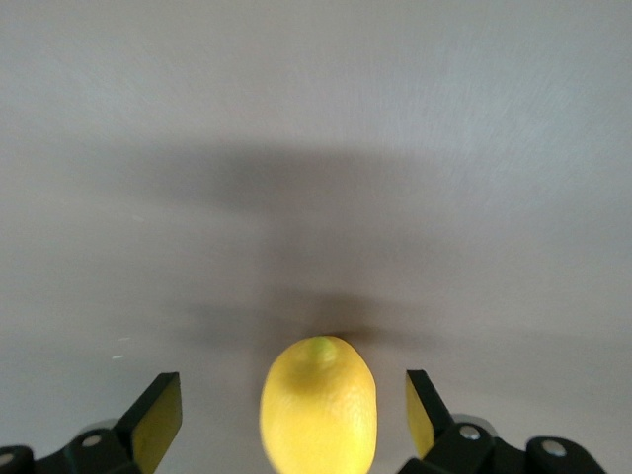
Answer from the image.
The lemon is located 3 cm from the end effector's fingertips.
